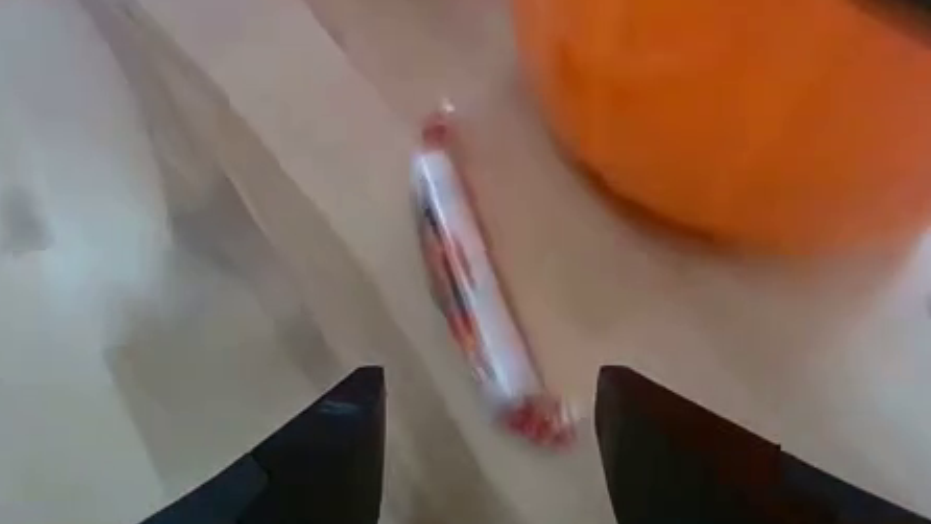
Prompt: If the hand sits mid-frame, which side of it, left or right, has more room to spare because of the orange bucket seen at x=823, y=61?
Response: left

Prompt: Which half of the photo would a careless crop have to discard to lose the part of the orange bucket seen at x=823, y=61, left or right?
Response: right

